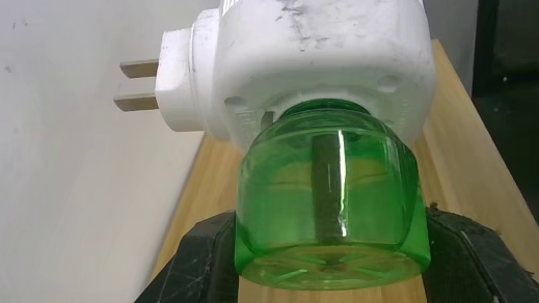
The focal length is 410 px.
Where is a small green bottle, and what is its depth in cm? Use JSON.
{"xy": [331, 212], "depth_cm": 7.4}
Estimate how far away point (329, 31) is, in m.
0.08
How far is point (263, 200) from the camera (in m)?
0.08
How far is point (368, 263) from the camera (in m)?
0.08
